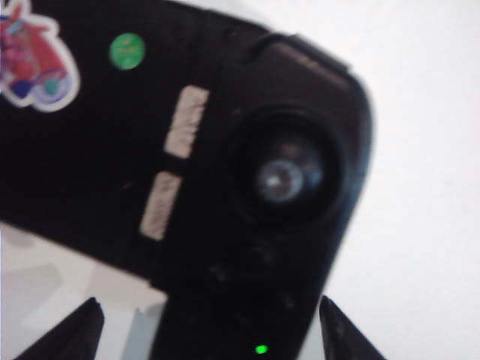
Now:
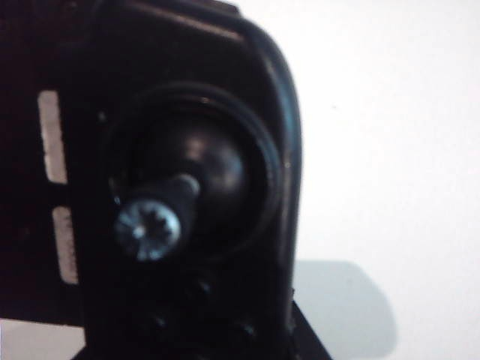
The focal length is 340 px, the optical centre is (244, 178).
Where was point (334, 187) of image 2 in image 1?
[430, 252]
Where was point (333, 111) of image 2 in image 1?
[453, 190]
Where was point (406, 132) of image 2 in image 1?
out of view
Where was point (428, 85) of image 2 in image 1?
out of view
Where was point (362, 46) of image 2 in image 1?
out of view
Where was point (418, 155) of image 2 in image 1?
out of view
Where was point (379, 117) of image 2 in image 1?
out of view
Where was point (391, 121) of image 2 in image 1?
out of view
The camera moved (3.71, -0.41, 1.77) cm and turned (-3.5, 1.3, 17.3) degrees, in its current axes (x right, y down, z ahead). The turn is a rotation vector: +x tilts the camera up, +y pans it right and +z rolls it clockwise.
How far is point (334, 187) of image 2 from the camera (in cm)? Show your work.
Match in image 1: (430, 252)
Lens distortion: small
Without the rotation = (430, 252) rotated by (3.5, -1.3, -17.3) degrees = (429, 174)
Parallax in x = 429 - 334 = 95 px
Pixels from centre = 429 - 244 = 185 px
Depth = (focal length * move right - pixels from centre * move ahead) / parallax = (340 * 3.71 - 185 * 1.77) / 95 = (1261.4 - 327.45) / 95 = 933.95 / 95 = 9.8 cm
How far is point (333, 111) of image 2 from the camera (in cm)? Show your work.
Match in image 1: (453, 190)
Lens distortion: small
Without the rotation = (453, 190) rotated by (3.5, -1.3, -17.3) degrees = (435, 108)
Parallax in x = 435 - 333 = 102 px
Pixels from centre = 435 - 244 = 191 px
Depth = (focal length * move right - pixels from centre * move ahead) / parallax = (340 * 3.71 - 191 * 1.77) / 102 = (1261.4 - 338.07) / 102 = 923.33 / 102 = 9.1 cm
